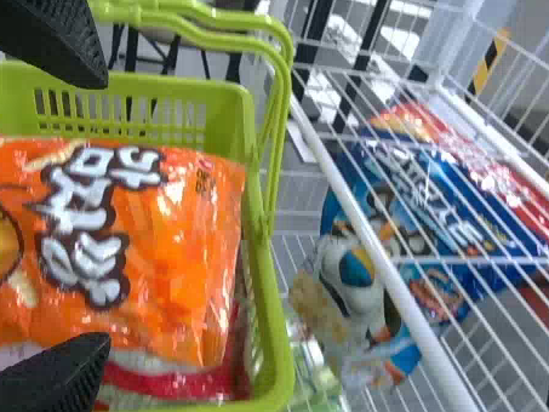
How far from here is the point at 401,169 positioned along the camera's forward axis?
52.8cm

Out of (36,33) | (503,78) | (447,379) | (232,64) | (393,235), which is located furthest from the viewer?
(503,78)

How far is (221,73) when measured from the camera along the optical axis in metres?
2.629

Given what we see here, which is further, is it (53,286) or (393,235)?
(393,235)

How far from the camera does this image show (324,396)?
78.8 centimetres

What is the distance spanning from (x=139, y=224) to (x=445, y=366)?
0.193 m

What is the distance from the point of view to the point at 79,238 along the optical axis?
27.7 centimetres

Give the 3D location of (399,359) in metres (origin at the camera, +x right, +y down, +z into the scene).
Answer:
(0.138, 0.170, 0.521)

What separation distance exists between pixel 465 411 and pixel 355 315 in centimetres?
28.8

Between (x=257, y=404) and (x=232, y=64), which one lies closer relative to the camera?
(x=257, y=404)

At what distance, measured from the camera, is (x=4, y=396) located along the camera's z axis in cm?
11.9

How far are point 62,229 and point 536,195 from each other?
0.449 m

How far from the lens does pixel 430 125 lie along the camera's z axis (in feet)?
1.869

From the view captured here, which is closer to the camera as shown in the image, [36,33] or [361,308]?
[36,33]

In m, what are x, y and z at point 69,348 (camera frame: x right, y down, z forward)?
(-0.063, 0.044, 0.150)

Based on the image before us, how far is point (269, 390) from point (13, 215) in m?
0.178

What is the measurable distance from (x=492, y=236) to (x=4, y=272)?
0.408m

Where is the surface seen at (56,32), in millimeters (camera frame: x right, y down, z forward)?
(-61, -49, 136)

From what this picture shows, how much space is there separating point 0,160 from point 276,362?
208 millimetres

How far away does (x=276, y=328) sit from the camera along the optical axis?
30.4 cm

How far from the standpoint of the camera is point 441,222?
0.480m

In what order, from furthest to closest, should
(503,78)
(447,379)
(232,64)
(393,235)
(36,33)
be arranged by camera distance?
(503,78) → (232,64) → (393,235) → (447,379) → (36,33)

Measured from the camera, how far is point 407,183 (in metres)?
0.523
